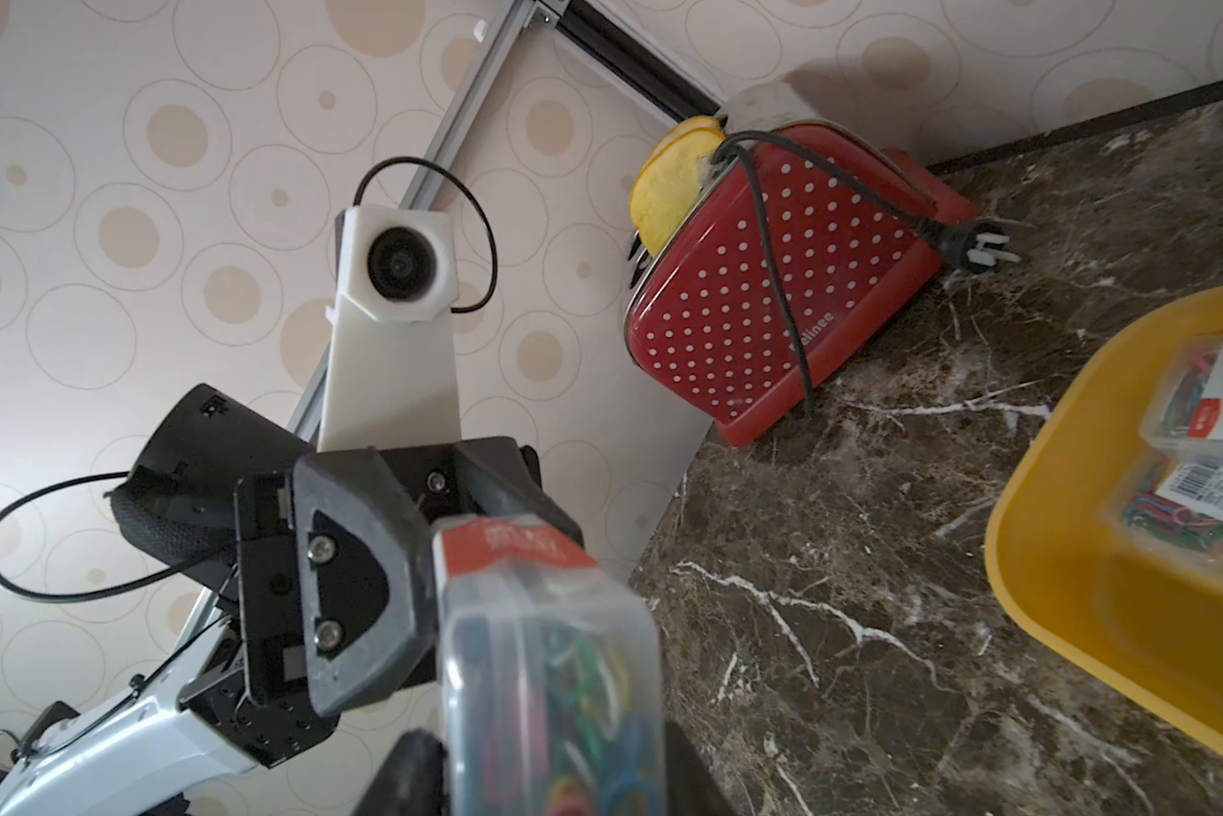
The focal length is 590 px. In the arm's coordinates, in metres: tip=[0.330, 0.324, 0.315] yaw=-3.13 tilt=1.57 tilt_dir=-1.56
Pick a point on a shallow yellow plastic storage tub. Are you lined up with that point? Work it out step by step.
Shallow yellow plastic storage tub: at (1203, 635)
Where the gripper would land, going straight down: below the picture
Error right in the picture ≈ 0.074 m
Error up in the picture ≈ 0.129 m
Picture right, in the arm's axes = (cos(yaw), sin(yaw)) = (cos(-3.13), sin(-3.13)) = (-1.000, -0.012)
Picture up, in the arm's axes = (-sin(yaw), cos(yaw)) = (0.012, -1.000)
Move = error right × picture right + error up × picture up = 0.074 × (-1.000, -0.012) + 0.129 × (0.012, -1.000) = (-0.072, -0.130) m
Target = tip + move = (0.330, 0.324) + (-0.072, -0.130) = (0.258, 0.194) m
Distance to move = √((-0.072)² + (-0.130)²) = 0.149 m
Lined up (within 0.02 m)? 0.149 ≥ 0.02, so no
